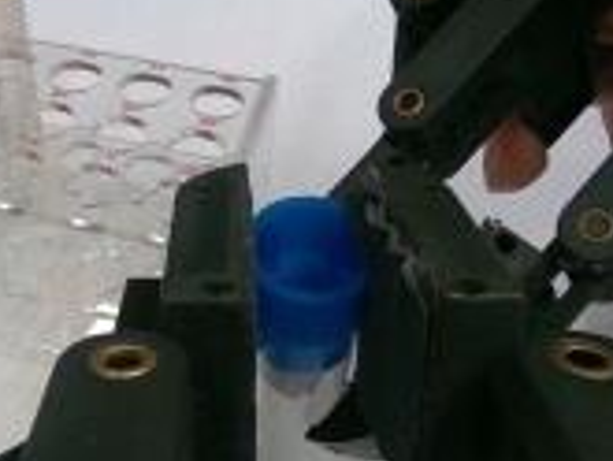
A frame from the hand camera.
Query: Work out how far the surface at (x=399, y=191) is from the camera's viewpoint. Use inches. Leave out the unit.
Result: 3.7
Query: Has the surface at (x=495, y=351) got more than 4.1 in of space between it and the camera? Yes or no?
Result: No.
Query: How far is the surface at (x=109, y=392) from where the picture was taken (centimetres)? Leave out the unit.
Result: 6.5
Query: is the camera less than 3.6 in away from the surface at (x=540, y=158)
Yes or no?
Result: No.
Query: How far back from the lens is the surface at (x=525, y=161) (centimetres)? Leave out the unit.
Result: 16.0
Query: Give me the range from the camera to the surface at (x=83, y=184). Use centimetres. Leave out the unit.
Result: 22.7
